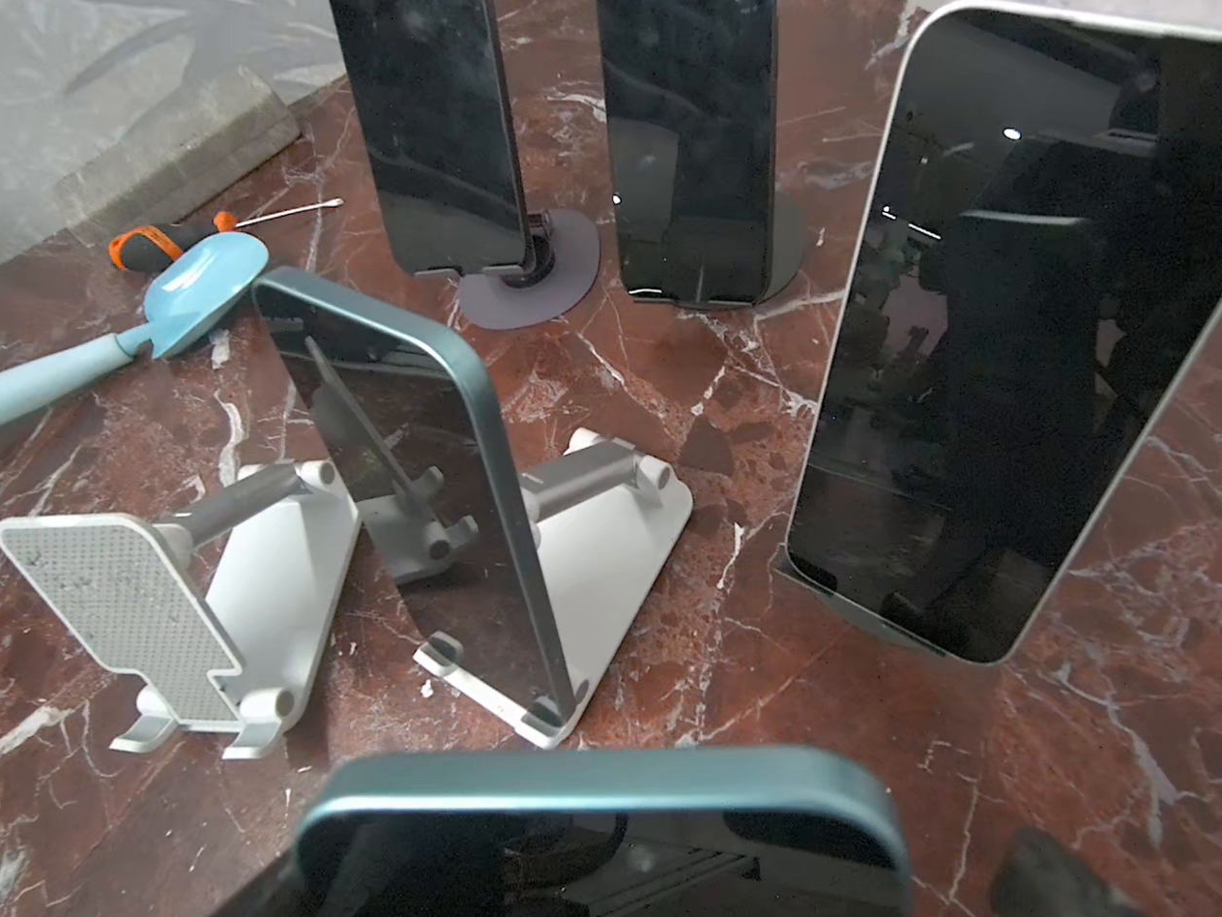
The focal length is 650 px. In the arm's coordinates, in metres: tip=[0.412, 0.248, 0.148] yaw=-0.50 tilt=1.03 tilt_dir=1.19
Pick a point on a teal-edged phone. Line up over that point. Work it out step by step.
Teal-edged phone: at (596, 901)
Where the gripper would land: (658, 858)
Error right in the picture ~ -0.002 m
Error up in the picture ~ -0.006 m
Picture right, in the arm's axes = (cos(yaw), sin(yaw)) = (cos(-0.50), sin(-0.50)) = (0.878, -0.479)
Picture up, in the arm's axes = (-sin(yaw), cos(yaw)) = (0.479, 0.878)
Move = error right * picture right + error up * picture up = -0.002 * (0.878, -0.479) + (-0.006) * (0.479, 0.878) = (-0.005, -0.004) m
Goal = tip + move = (0.412, 0.248) + (-0.005, -0.004) = (0.407, 0.244) m
Distance to move = sqrt((-0.005)**2 + (-0.004)**2) = 0.006 m
Lined up to begin with (within 0.02 m)? 0.006 < 0.02, so yes
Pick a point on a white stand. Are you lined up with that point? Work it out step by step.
White stand: at (603, 542)
Where the gripper would land: (658, 858)
Error right in the picture ~ -0.049 m
Error up in the picture ~ 0.116 m
Picture right, in the arm's axes = (cos(yaw), sin(yaw)) = (cos(-0.50), sin(-0.50)) = (0.878, -0.479)
Picture up, in the arm's axes = (-sin(yaw), cos(yaw)) = (0.479, 0.878)
Move = error right * picture right + error up * picture up = -0.049 * (0.878, -0.479) + 0.116 * (0.479, 0.878) = (0.013, 0.125) m
Goal = tip + move = (0.412, 0.248) + (0.013, 0.125) = (0.425, 0.373) m
Distance to move = sqrt(0.013**2 + 0.125**2) = 0.126 m
Lined up (within 0.02 m)? 0.126 >= 0.02, so no
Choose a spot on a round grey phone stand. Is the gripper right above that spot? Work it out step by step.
Round grey phone stand: at (507, 304)
Where the gripper would land: (658, 858)
Error right in the picture ~ -0.109 m
Error up in the picture ~ 0.261 m
Picture right, in the arm's axes = (cos(yaw), sin(yaw)) = (cos(-0.50), sin(-0.50)) = (0.878, -0.479)
Picture up, in the arm's axes = (-sin(yaw), cos(yaw)) = (0.479, 0.878)
Move = error right * picture right + error up * picture up = -0.109 * (0.878, -0.479) + 0.261 * (0.479, 0.878) = (0.029, 0.281) m
Goal = tip + move = (0.412, 0.248) + (0.029, 0.281) = (0.441, 0.529) m
Distance to move = sqrt(0.029**2 + 0.281**2) = 0.282 m
Lined up (within 0.02 m)? 0.282 >= 0.02, so no
